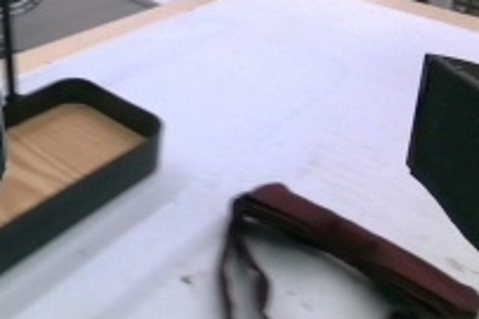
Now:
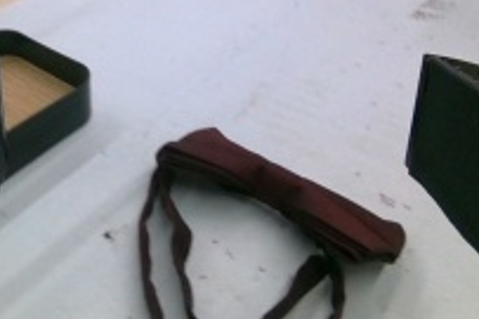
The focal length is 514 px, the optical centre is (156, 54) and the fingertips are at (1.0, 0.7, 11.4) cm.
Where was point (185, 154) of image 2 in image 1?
[261, 204]
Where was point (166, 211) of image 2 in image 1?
[243, 259]
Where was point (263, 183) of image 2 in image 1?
[337, 237]
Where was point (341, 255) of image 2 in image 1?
[422, 310]
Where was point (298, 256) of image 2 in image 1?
[375, 312]
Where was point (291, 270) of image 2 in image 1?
out of view
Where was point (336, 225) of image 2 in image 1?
[415, 280]
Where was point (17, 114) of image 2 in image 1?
[91, 159]
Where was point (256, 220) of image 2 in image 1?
[329, 275]
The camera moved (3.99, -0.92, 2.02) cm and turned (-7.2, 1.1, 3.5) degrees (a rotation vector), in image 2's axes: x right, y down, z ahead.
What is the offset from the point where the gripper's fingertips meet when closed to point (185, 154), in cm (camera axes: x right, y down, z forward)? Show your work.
Match in image 1: (261, 204)
Lens distortion: small
Corrected for the turn = (261, 204) rotated by (7.2, -1.1, -3.5) degrees = (255, 130)
Shift in x = 255 - 185 = 70 px
Pixels from centre = 255 - 156 = 99 px
Depth = (focal length · move right - pixels from centre · move ahead) / shift = (514 · 3.99 - 99 · 2.02) / 70 = (2050.86 - 199.98) / 70 = 1850.88 / 70 = 26.4 cm
Right of the camera = (x - centre x) · depth / focal length = (185 - 156) · 26.4 / 514 = 1.5 cm
Down from the camera = (y - centre y) · depth / focal length = (154 - 54) · 26.4 / 514 = 5.1 cm
Offset = (right, down, depth) - fingertips = (1.5, 5.1, 26.4) - (1.0, 0.7, 11.4) = (0.5, 4.4, 15.0) cm
Is that point where the fingertips would close? no
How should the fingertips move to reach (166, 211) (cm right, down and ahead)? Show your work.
Match in image 1: (243, 259)
Lens distortion: small
Corrected for the turn = (243, 259) rotated by (7.2, -1.1, -3.5) degrees = (240, 182)
Shift in x = 240 - 166 = 74 px
Pixels from centre = 240 - 156 = 84 px
Depth = (focal length · move right - pixels from centre · move ahead) / shift = (514 · 3.99 - 84 · 2.02) / 74 = (2050.86 - 169.68) / 74 = 1881.18 / 74 = 25.4 cm
Right of the camera = (x - centre x) · depth / focal length = (166 - 156) · 25.4 / 514 = 0.5 cm
Down from the camera = (y - centre y) · depth / focal length = (211 - 54) · 25.4 / 514 = 7.8 cm
Offset = (right, down, depth) - fingertips = (0.5, 7.8, 25.4) - (1.0, 0.7, 11.4) = (-0.5, 7.1, 14.0) cm
Is that point where the fingertips would close? no
